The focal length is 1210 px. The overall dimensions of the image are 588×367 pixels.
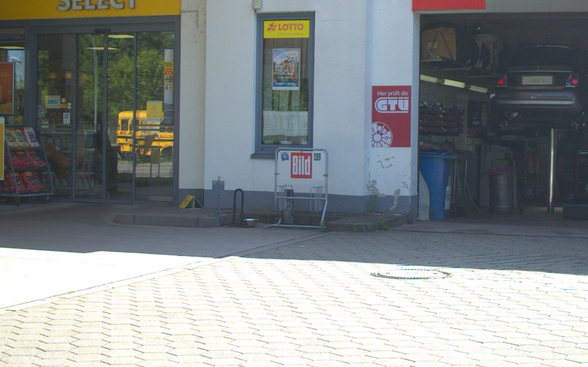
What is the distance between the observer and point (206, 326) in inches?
320

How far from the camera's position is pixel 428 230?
49.2 ft

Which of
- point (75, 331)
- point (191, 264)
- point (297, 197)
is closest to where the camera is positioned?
point (75, 331)

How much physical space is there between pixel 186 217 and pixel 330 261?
552 cm

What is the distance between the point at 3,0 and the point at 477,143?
8272mm

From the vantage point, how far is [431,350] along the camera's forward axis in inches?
292

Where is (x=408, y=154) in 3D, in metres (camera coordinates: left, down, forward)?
(-1.68, -0.43, 17.86)

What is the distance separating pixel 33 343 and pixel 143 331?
77cm

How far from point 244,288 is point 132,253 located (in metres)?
3.03

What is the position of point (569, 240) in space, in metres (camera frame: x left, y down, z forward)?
(-3.19, 0.66, 14.02)

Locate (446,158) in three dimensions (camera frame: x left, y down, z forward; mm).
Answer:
(-2327, -377, 18449)

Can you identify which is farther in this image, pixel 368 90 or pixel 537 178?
pixel 537 178

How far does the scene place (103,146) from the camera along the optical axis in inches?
911

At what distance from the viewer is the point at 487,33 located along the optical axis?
2037 centimetres

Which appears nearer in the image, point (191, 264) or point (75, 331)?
point (75, 331)

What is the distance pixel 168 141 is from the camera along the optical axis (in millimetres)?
19717

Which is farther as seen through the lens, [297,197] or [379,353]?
[297,197]

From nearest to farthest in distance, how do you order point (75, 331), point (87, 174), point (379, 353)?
point (379, 353)
point (75, 331)
point (87, 174)

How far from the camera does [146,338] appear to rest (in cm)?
766

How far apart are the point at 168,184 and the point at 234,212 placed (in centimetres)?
289

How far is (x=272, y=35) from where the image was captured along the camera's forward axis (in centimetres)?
1838

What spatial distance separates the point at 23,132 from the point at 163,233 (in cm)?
592

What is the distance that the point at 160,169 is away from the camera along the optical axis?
65.1 feet
